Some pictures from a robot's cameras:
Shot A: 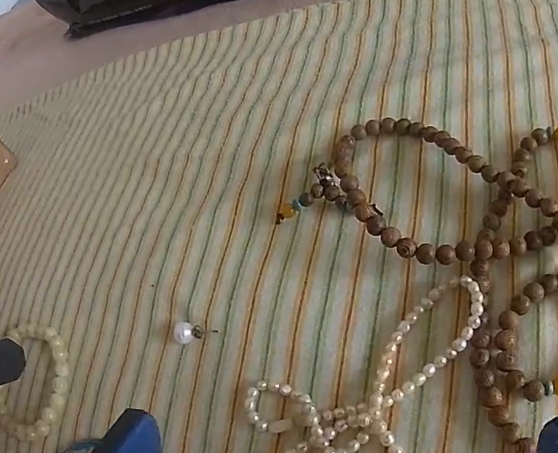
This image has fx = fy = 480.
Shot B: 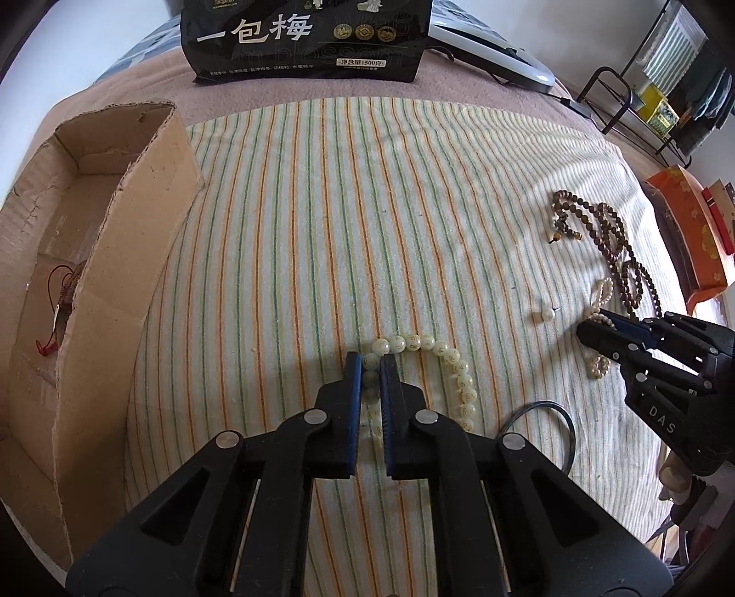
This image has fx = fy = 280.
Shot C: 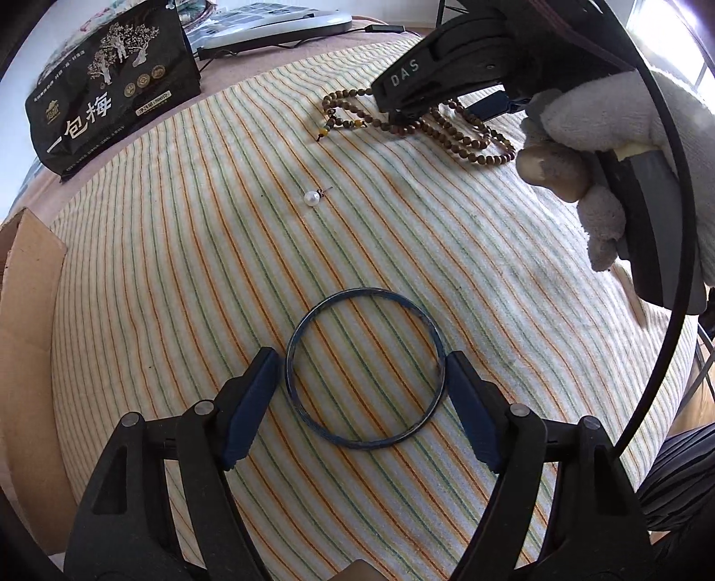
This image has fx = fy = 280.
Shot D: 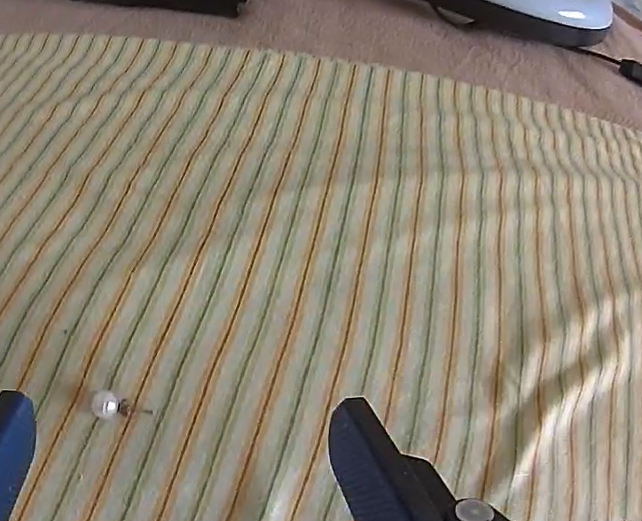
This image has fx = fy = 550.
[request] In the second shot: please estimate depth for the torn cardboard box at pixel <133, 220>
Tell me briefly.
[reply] About 8.9 centimetres.
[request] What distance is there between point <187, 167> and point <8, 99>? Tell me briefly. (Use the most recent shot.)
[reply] They're about 11.0 centimetres apart.
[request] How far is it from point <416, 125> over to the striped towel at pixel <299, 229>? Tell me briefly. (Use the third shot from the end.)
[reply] It's about 12.9 centimetres.
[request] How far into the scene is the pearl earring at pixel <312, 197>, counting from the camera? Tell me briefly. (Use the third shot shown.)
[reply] Depth: 14.2 centimetres.
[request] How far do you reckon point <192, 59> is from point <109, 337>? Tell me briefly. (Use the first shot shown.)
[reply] Best guess: 18.0 centimetres.
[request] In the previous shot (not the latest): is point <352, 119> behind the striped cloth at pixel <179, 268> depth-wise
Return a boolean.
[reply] true
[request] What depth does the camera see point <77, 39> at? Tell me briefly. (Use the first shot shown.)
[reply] Approximately 40.0 centimetres.
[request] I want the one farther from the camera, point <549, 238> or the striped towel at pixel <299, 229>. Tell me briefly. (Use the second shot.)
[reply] point <549, 238>
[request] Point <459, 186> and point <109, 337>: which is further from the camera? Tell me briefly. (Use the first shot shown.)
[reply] I think point <109, 337>.
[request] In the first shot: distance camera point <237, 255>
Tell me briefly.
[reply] 19.3 centimetres.
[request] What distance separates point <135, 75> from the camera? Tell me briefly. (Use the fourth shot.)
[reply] Close to 25.2 centimetres.
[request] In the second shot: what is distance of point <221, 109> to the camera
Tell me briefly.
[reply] It's 18.1 centimetres away.
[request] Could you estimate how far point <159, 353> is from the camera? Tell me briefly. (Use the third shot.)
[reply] Looks like 10.8 centimetres.
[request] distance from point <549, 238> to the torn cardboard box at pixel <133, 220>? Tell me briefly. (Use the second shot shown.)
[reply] They're about 24.6 centimetres apart.
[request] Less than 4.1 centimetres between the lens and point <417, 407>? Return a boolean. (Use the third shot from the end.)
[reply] false
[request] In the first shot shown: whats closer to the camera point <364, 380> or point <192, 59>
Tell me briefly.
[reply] That's point <364, 380>.
